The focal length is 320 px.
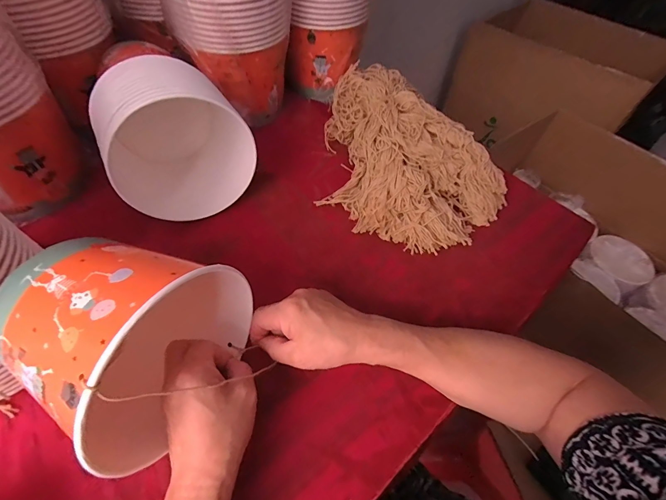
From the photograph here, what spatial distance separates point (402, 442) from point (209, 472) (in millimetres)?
178

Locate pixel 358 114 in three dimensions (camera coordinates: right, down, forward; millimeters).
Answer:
(40, -216, 509)

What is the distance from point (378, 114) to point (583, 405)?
1.389 feet

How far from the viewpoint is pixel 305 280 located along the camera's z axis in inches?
15.92

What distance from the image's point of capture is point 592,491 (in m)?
0.237

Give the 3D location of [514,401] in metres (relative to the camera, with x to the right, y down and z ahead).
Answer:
(0.165, 0.138, 0.292)

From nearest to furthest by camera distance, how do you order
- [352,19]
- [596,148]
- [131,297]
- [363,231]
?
[131,297] < [363,231] < [352,19] < [596,148]

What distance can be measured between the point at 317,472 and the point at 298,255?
0.789 feet

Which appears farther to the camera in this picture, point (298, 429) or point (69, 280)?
point (298, 429)

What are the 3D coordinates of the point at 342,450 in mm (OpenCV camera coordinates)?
(9, 190, 304)

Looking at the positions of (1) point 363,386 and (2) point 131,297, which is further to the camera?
(1) point 363,386

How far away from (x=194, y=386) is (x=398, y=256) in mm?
285

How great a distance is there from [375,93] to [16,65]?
1.457 ft

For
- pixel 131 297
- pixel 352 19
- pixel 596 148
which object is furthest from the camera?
pixel 596 148

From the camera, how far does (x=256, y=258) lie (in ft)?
1.389

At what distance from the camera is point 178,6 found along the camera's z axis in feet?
1.349

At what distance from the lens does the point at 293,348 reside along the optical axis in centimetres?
29.9

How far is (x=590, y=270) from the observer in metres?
0.865

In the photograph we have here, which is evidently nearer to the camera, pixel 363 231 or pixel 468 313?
pixel 468 313

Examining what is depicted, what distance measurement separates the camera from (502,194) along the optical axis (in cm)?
48.4

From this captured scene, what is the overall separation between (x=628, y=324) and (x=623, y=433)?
1.420 ft

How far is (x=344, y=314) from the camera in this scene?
30.9 cm

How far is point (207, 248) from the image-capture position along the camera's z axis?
42.3 centimetres
